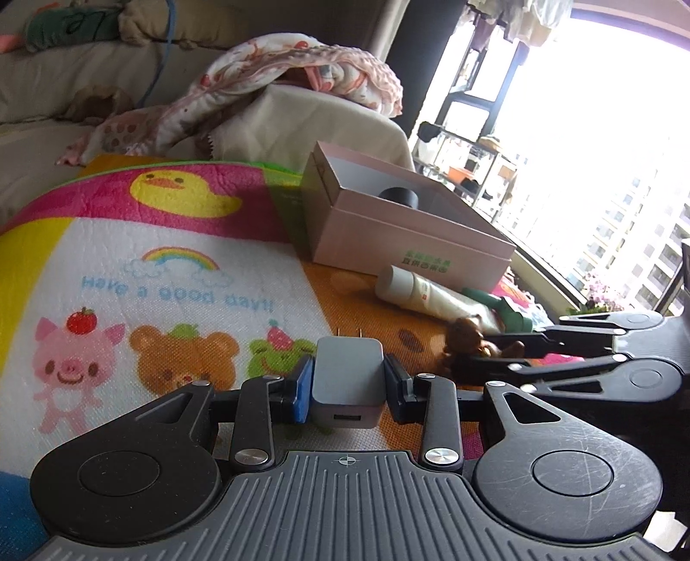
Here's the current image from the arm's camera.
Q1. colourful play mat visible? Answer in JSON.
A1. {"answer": true}

